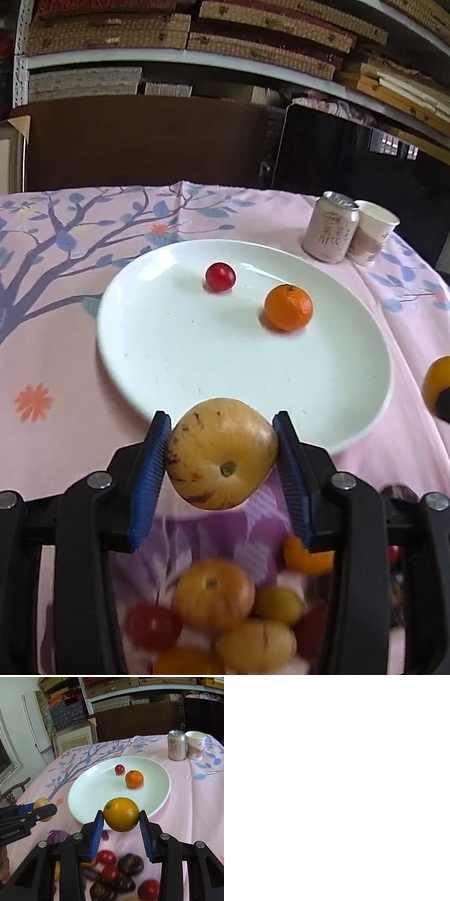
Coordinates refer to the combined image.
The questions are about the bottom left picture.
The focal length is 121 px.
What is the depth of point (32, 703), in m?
0.91
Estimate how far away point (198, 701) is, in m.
0.67
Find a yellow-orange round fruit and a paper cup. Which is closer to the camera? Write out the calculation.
Yellow-orange round fruit: pixel (121, 814), depth ≈ 11.6 cm
Paper cup: pixel (196, 745), depth ≈ 31.2 cm
Depths: 11.6 < 31.2
Closer: yellow-orange round fruit
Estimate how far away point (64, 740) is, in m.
1.28
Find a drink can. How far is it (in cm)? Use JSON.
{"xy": [176, 745], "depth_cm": 33.7}
